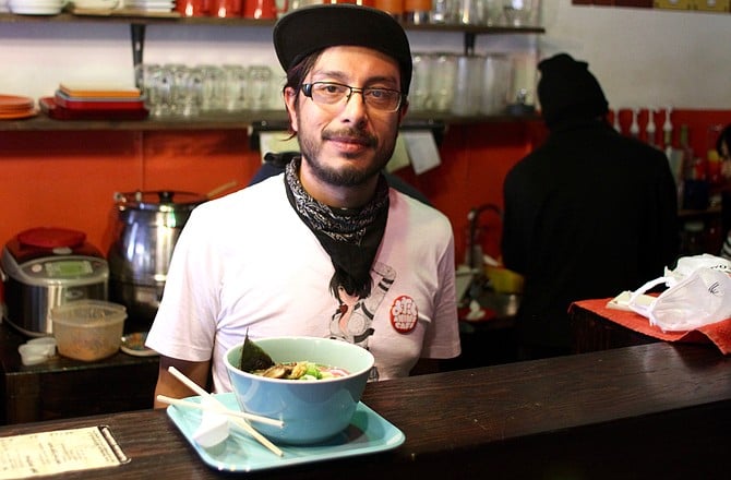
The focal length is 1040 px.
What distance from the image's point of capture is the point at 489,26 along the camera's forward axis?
4301 millimetres

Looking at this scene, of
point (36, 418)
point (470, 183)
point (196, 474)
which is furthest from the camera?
point (470, 183)

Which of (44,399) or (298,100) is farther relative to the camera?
(44,399)

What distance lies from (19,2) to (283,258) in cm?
191

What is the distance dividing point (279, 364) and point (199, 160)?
271 cm

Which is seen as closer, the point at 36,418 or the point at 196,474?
the point at 196,474

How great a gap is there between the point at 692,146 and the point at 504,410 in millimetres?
4292

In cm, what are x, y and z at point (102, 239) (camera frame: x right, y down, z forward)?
(-99, 0, 389)

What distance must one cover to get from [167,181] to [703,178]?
9.43 ft

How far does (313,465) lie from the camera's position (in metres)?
1.29

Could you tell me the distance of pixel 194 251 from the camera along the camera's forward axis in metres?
1.97

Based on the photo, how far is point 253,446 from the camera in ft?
4.25

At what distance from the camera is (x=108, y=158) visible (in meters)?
3.85

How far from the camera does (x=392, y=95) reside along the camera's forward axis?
1.97 metres

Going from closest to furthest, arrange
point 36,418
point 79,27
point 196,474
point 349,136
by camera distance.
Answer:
point 196,474 < point 349,136 < point 36,418 < point 79,27

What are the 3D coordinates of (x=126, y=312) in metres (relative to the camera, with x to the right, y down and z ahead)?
(-0.79, 0.24, 3.42)

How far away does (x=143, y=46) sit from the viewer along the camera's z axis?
383 cm

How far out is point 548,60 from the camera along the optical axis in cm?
410

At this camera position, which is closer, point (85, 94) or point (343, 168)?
point (343, 168)

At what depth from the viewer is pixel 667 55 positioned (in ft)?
17.3

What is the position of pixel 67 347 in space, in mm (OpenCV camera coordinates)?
(-928, 334, 3232)

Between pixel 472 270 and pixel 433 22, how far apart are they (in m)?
1.09

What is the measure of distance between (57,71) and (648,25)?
115 inches
